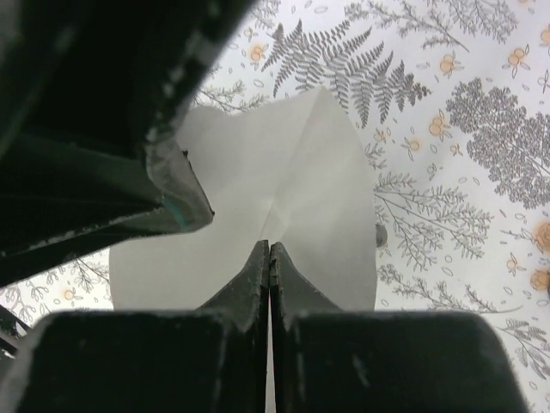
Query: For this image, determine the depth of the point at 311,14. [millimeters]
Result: 320 millimeters
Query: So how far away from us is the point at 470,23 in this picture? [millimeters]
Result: 310 millimeters
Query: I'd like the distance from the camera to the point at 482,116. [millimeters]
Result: 307 millimeters
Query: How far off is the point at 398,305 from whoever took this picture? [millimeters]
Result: 306 millimeters
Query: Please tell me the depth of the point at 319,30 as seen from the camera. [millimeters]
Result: 319 millimeters
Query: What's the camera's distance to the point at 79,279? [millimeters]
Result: 325 millimeters
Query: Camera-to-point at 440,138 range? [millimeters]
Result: 308 millimeters
